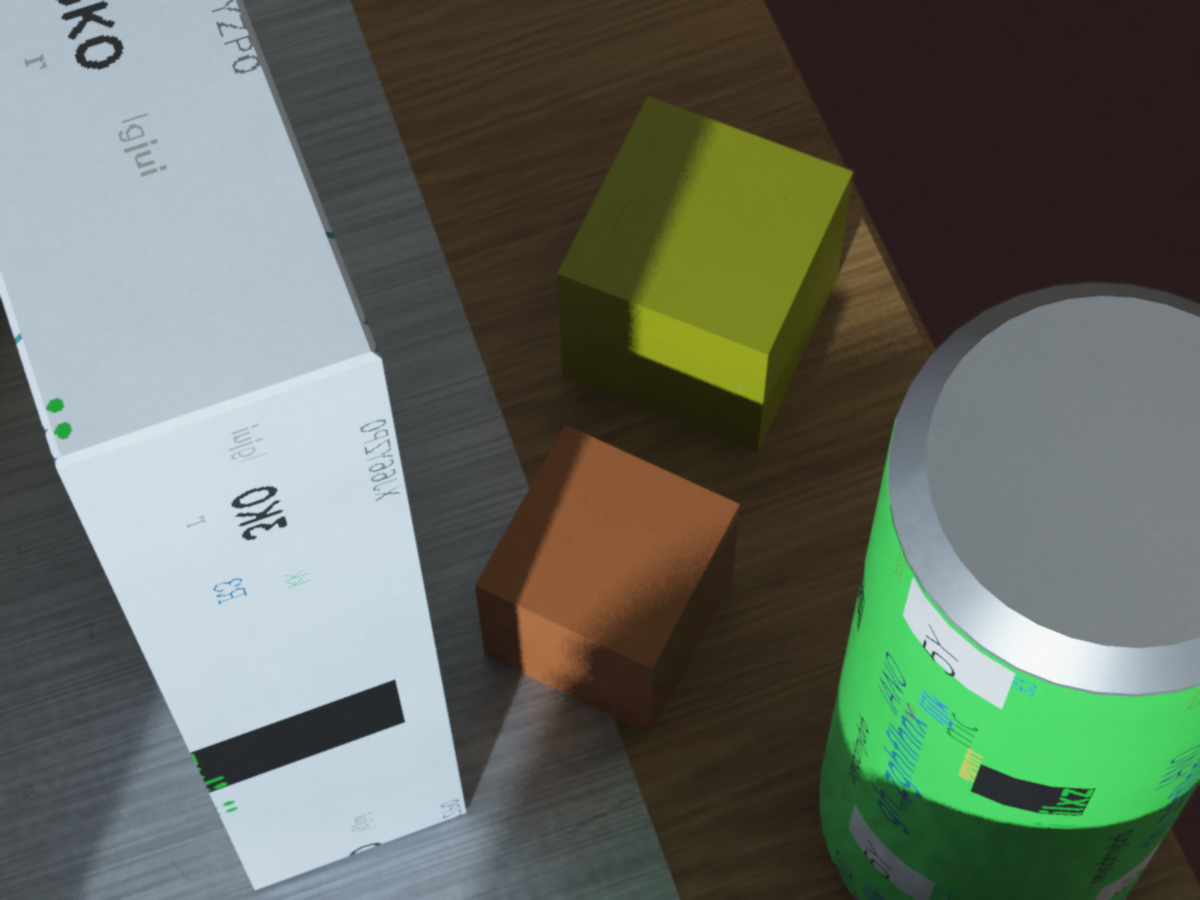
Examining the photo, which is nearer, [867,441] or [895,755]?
[895,755]

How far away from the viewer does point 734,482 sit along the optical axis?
456 millimetres

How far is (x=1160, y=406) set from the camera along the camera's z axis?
0.313 meters

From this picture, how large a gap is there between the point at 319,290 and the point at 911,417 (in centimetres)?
7.4

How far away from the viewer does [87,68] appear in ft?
0.978

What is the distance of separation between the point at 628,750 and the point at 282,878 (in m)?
0.060

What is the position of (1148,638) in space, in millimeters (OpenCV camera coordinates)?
(62, 21, 300)

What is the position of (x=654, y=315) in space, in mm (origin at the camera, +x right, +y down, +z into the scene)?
(9, -22, 430)

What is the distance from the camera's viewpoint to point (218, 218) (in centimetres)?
29.0

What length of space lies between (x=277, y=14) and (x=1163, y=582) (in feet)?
0.818

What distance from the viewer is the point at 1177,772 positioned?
0.338 meters

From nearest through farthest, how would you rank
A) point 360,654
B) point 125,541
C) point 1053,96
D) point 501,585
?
point 125,541 → point 360,654 → point 501,585 → point 1053,96

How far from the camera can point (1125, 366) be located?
315mm

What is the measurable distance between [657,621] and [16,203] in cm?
15.1

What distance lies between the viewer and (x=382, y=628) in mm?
349

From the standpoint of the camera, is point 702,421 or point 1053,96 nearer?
point 702,421

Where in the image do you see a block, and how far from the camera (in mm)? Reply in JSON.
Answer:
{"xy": [607, 578], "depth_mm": 415}

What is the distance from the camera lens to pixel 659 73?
49.1 cm

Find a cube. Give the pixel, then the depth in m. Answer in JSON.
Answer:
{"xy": [701, 272], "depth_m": 0.431}
